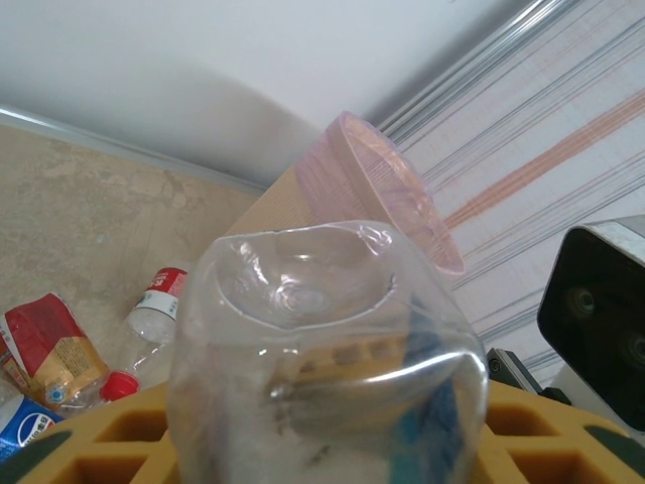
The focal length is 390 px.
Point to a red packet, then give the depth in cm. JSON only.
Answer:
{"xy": [45, 348], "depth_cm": 32.7}

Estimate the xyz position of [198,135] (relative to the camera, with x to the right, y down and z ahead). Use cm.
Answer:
(-23.6, -20.3, 76.7)

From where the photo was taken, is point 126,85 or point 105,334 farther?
point 126,85

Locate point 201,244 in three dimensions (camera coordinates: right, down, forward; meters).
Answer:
(-0.190, 0.008, 0.638)

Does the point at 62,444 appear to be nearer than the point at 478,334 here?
Yes

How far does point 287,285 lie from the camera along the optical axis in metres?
0.086

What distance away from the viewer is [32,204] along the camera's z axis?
44.9cm

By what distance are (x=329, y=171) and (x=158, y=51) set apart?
0.345 m

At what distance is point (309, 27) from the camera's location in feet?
2.160

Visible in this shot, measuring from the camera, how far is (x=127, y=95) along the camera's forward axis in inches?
24.82

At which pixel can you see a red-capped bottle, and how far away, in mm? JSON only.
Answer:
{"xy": [157, 303], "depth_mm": 433}

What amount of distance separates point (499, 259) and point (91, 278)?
0.673 metres

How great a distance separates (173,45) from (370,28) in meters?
0.347

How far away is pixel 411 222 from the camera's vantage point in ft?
2.130

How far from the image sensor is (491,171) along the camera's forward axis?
2.515ft

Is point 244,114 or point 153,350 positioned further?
point 244,114

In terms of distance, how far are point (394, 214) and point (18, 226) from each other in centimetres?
51.8

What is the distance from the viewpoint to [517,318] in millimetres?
714

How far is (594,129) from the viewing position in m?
0.680
